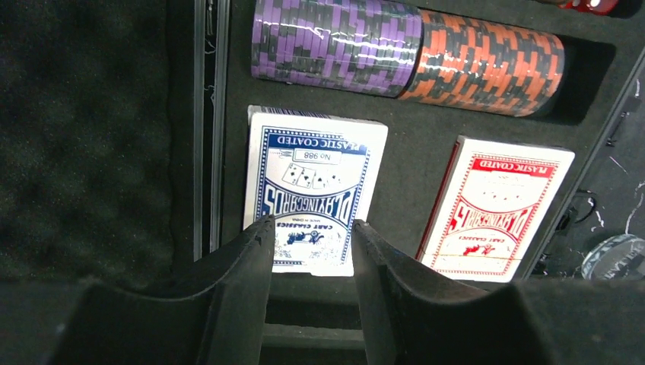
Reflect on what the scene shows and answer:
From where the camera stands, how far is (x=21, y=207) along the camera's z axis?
0.13m

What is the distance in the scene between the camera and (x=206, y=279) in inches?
3.06

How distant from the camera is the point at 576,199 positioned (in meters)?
0.23

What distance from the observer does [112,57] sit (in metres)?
0.13

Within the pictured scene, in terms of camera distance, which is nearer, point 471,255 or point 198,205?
point 198,205

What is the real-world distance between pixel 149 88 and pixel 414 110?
0.12 m

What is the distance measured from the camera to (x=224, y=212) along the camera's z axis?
7.02 inches

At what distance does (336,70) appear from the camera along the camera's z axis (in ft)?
0.45

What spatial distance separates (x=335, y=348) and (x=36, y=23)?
0.27 meters

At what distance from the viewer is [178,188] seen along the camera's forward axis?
0.562 feet

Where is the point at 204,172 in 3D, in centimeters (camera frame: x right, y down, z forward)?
(-5.6, -0.7, 16.5)

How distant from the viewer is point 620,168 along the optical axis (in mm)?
252

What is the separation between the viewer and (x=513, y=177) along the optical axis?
17.6 cm

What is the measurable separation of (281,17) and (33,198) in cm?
12.3

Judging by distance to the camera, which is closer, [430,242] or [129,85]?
[129,85]

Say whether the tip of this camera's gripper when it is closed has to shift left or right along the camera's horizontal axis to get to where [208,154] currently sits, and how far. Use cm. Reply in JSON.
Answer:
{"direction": "left", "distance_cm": 5.1}

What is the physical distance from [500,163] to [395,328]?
142mm

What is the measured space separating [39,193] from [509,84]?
0.20m

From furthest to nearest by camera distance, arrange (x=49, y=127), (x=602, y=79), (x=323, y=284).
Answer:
(x=323, y=284) → (x=602, y=79) → (x=49, y=127)

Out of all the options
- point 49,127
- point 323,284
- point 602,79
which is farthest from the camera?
point 323,284

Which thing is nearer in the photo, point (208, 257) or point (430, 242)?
point (208, 257)

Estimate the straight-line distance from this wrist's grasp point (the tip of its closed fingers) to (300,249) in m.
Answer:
0.04

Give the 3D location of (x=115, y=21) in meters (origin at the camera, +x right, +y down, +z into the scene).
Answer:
(-0.079, -0.065, 0.128)

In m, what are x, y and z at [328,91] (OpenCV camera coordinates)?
(0.006, -0.044, 0.155)

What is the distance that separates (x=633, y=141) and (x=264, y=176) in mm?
276

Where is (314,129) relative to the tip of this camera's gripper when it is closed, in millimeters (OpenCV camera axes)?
(1, -44, 6)

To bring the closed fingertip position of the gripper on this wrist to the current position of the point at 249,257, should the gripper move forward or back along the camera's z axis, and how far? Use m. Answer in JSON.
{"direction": "back", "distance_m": 0.053}
